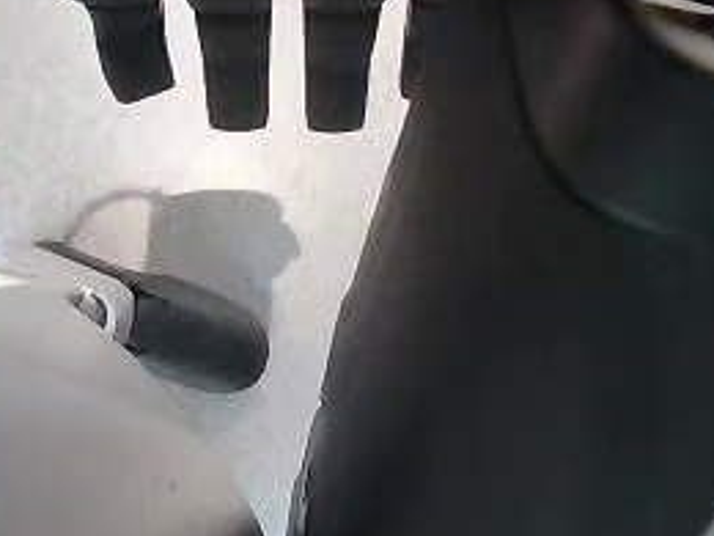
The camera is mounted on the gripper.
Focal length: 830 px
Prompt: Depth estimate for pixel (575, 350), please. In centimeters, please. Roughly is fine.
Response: roughly 5 cm

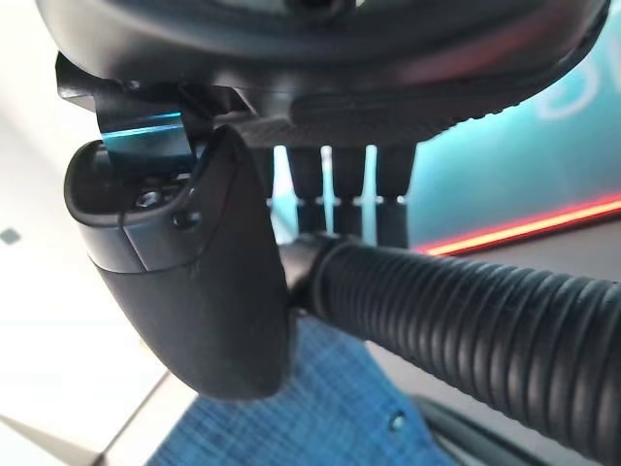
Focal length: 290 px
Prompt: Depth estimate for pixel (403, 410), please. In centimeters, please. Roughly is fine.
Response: roughly 19 cm

